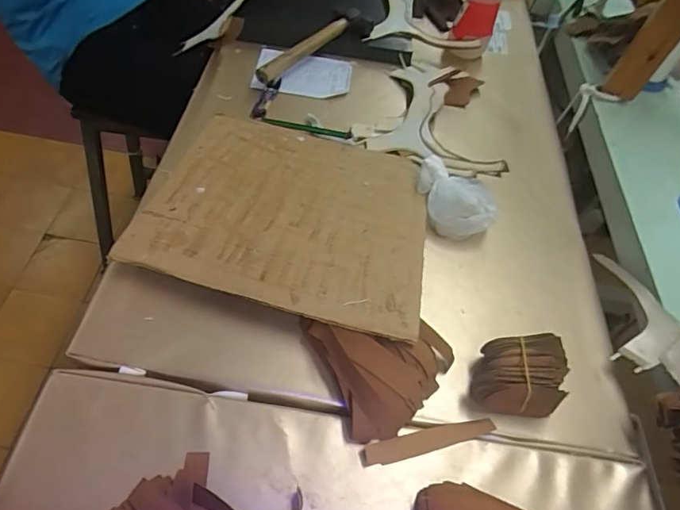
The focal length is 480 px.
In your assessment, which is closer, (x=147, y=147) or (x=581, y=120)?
(x=581, y=120)

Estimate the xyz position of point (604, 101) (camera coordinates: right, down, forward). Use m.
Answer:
(0.361, -0.209, 0.715)

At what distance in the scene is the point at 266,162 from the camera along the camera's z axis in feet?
1.90

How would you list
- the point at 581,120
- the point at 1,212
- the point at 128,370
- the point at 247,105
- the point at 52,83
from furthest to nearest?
1. the point at 1,212
2. the point at 52,83
3. the point at 581,120
4. the point at 247,105
5. the point at 128,370

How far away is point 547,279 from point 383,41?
1.382ft

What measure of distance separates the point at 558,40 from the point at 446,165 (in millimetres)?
402

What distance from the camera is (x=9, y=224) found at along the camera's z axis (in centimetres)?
123.2

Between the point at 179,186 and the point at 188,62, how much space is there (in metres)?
0.28

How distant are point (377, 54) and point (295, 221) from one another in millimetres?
347

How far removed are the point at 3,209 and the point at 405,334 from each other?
1.29 m

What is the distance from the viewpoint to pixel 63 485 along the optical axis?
34.1cm

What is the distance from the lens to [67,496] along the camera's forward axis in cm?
33.6

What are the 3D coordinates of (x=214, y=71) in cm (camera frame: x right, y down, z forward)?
(-18.0, -25.8, 67.7)

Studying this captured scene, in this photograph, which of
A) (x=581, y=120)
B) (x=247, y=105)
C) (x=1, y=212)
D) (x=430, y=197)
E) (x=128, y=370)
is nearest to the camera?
(x=128, y=370)

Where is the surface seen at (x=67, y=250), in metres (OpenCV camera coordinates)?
(-0.741, -0.012, 1.226)

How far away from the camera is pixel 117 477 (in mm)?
350

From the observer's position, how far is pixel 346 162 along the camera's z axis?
1.975 feet

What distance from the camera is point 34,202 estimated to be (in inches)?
49.52

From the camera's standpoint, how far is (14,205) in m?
1.25

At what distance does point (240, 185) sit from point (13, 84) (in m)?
1.28

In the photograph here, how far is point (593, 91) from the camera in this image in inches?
27.88

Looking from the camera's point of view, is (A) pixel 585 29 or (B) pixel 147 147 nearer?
(A) pixel 585 29

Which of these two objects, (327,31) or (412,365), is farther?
(327,31)
